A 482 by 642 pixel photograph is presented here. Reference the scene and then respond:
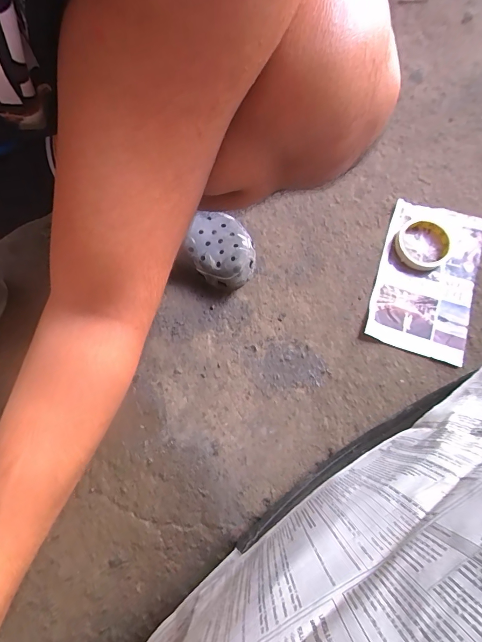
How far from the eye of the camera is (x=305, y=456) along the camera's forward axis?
1.609 ft

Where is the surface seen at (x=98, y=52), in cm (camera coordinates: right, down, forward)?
(-6.0, -11.3, 14.2)

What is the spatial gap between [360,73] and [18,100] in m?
0.182

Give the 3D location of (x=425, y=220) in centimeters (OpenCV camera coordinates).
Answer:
(31.1, -16.9, 57.0)

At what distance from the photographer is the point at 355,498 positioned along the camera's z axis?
26.8cm

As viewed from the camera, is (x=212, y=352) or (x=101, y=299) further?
(x=212, y=352)

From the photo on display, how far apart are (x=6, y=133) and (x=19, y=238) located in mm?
440

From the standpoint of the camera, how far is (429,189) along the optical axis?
61.0cm

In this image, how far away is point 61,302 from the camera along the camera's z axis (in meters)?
0.224

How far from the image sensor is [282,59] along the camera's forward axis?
16.4 cm

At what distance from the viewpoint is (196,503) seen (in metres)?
0.478

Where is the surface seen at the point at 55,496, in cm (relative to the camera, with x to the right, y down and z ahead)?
(-12.2, 11.6, 22.3)

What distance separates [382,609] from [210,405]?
1.243 ft

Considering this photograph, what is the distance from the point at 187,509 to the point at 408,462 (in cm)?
32.8

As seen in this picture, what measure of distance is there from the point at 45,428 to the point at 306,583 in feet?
0.609

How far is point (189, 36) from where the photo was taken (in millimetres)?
132

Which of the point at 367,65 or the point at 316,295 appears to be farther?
the point at 316,295

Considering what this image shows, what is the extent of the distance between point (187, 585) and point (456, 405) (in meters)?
0.410

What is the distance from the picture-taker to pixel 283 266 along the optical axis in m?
0.573

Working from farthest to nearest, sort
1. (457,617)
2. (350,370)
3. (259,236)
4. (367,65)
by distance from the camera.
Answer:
(259,236), (350,370), (367,65), (457,617)

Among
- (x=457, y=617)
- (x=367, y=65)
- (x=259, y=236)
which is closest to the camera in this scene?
(x=457, y=617)

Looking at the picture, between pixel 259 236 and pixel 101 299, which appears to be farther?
pixel 259 236

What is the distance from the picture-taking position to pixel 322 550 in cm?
22.8
